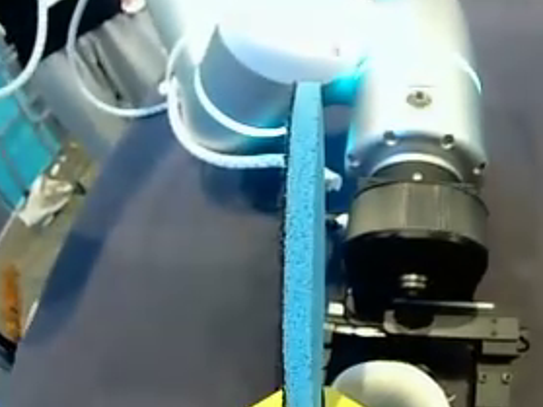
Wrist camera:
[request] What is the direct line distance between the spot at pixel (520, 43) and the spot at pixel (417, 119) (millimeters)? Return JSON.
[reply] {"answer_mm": 386}
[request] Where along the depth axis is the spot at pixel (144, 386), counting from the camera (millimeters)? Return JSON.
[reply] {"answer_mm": 283}
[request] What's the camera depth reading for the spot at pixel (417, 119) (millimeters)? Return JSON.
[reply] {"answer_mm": 229}
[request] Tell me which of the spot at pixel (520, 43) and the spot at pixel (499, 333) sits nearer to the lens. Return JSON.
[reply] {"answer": "spot at pixel (499, 333)"}
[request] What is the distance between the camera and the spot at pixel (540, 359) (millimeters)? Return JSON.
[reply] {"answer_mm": 208}
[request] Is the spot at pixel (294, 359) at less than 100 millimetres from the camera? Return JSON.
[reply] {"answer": true}
